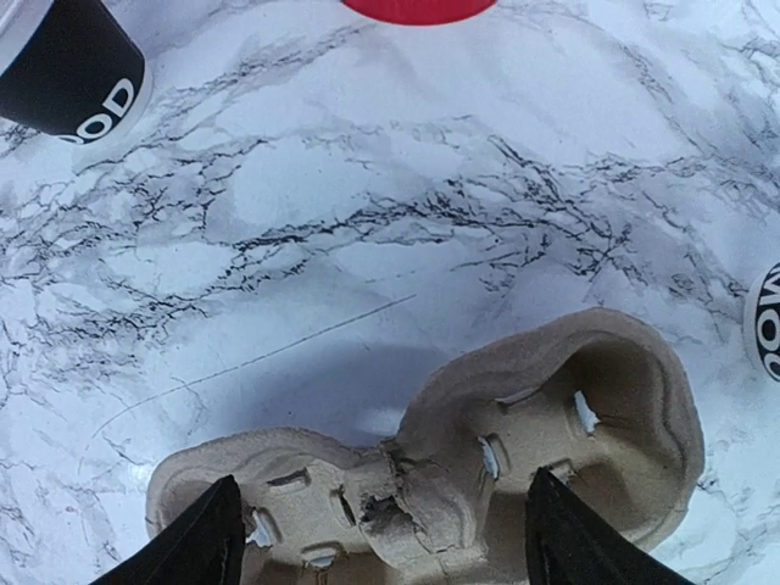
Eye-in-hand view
From the fingertips, the distance to the red cup comes to 20.8 cm.
The gap between the jaw tips and the brown pulp cup carrier is about 4.0 cm.
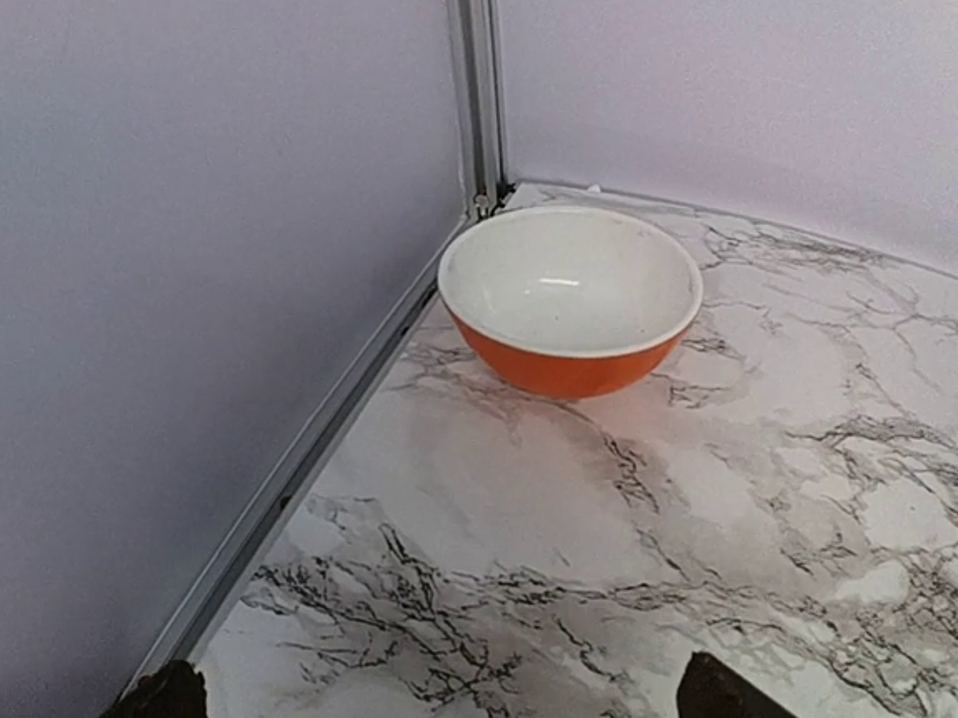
From the fingertips, the distance to the bowl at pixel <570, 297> comes to 22.3 cm.
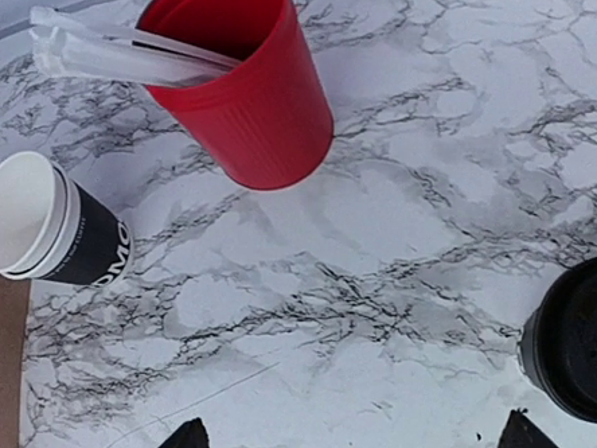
From the fingertips, the distance to the red cup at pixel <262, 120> comes to 22.4 cm.
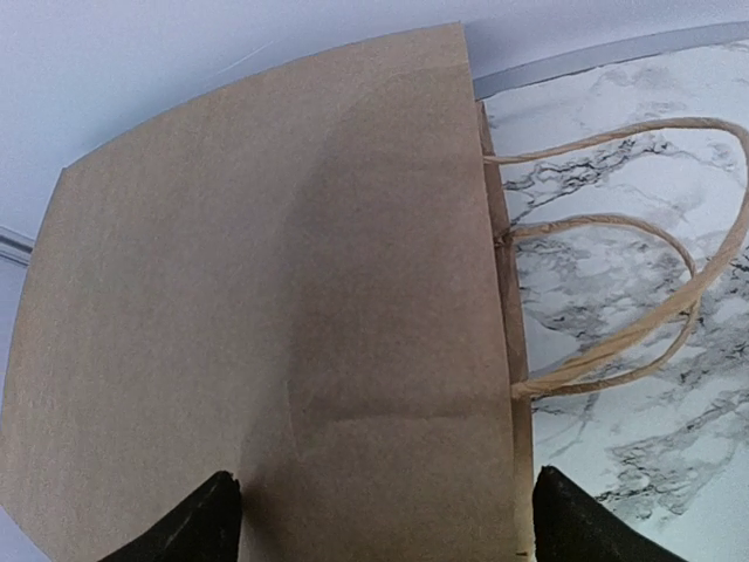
From the fingertips, the distance to the brown paper bag at pixel <261, 301> comes to 7.3 cm.
